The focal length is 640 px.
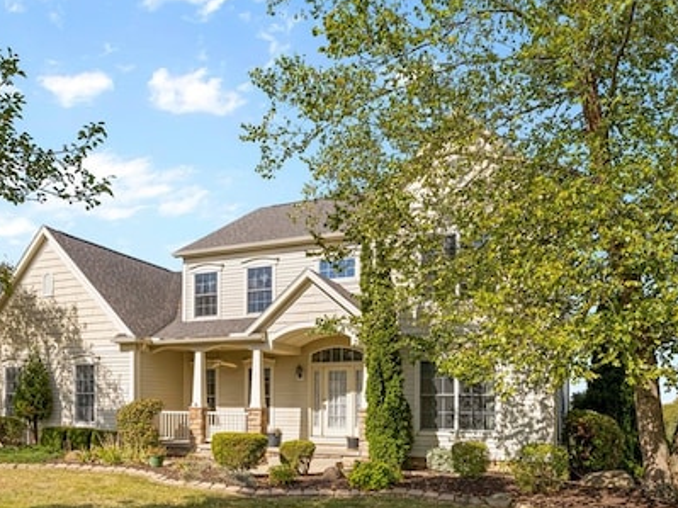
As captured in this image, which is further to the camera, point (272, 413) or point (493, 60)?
point (272, 413)

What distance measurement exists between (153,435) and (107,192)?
1054 centimetres

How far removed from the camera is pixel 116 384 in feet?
61.7

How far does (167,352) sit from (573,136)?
46.2ft

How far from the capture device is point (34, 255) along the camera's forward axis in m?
20.4

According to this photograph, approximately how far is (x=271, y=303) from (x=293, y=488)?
7161 mm

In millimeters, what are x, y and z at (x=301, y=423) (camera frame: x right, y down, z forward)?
(-1089, 4881, 18265)

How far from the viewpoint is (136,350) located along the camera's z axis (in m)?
18.7

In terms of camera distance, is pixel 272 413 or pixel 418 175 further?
pixel 272 413

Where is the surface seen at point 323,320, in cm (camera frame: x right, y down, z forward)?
(-34, 140, 1353)

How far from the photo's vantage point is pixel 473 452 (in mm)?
13366

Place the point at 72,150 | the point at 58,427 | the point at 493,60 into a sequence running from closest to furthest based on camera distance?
1. the point at 72,150
2. the point at 493,60
3. the point at 58,427

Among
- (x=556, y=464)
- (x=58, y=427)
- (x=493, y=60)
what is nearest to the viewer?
(x=493, y=60)

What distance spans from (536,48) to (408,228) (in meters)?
4.07

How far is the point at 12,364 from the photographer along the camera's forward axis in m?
20.3

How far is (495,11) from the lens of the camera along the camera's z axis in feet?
34.0

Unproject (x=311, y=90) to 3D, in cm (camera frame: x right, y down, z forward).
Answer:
(-47, -274, 1097)

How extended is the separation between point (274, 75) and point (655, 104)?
6.16 meters

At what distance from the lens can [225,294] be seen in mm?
19792

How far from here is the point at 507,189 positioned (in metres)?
11.0

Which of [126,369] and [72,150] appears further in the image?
[126,369]

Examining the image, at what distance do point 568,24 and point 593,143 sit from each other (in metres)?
1.65

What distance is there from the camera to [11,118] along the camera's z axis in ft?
22.1
